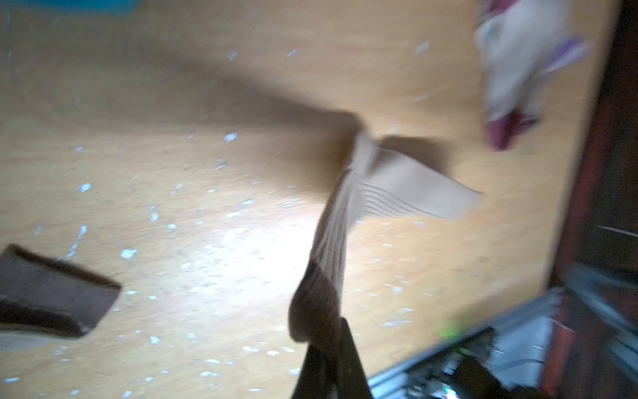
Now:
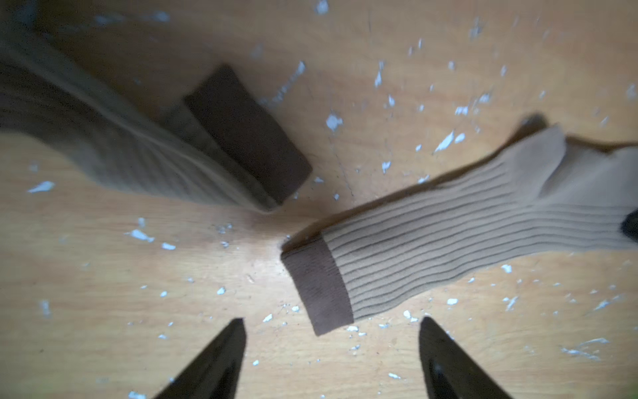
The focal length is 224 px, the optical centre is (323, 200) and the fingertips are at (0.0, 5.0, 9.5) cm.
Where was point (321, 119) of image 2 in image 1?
[116, 255]
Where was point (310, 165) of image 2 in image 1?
[119, 287]
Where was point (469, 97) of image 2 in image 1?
[235, 205]
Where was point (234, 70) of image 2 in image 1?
[23, 248]
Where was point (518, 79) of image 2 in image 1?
[269, 183]
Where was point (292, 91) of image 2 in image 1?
[83, 246]
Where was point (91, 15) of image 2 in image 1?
out of view
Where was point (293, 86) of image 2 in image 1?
[82, 242]
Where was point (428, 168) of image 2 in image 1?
[222, 256]
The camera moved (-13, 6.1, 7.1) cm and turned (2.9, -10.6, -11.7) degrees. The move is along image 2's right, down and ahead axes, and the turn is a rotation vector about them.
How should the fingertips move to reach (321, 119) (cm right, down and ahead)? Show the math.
In image 1: (116, 255)
Lens distortion: small
Without the rotation = (116, 255) rotated by (-2.9, 10.6, 11.7) degrees = (174, 225)
Shift in x = 174 − 321 = -147 px
Pixels from centre = 174 − 323 = -149 px
Depth = (focal length × move right − pixels from centre × move ahead) / shift = (224 × (-13) − (-149) × 7.1) / (-147) = (-2912 − (-1057.9)) / (-147) = -1854.1 / (-147) = 12.6 cm
Right of the camera ≈ -0.1 cm
Down from the camera ≈ -4.3 cm
From the fingertips = (right, down, depth) − fingertips = (-0.1, -4.3, 12.6) − (0.0, 5.0, 9.5) = (-0.1, -9.3, 3.1) cm
Between the fingers? no
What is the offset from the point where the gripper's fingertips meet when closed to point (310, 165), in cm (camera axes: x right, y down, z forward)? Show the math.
In image 1: (119, 287)
Lens distortion: small
Without the rotation = (119, 287) rotated by (-2.9, 10.6, 11.7) degrees = (170, 253)
Shift in x = 170 − 310 = -140 px
Pixels from centre = 170 − 323 = -153 px
Depth = (focal length × move right − pixels from centre × move ahead) / shift = (224 × (-13) − (-153) × 7.1) / (-140) = (-2912 − (-1086.3)) / (-140) = -1825.7 / (-140) = 13.0 cm
Right of the camera = (x − centre x) × depth / focal length = (310 − 323) × 13.0 / 224 = -0.8 cm
Down from the camera = (y − centre y) × depth / focal length = (165 − 200) × 13.0 / 224 = -2.0 cm
From the fingertips = (right, down, depth) − fingertips = (-0.8, -2.0, 13.0) − (0.0, 5.0, 9.5) = (-0.8, -7.0, 3.5) cm
Between the fingers? no
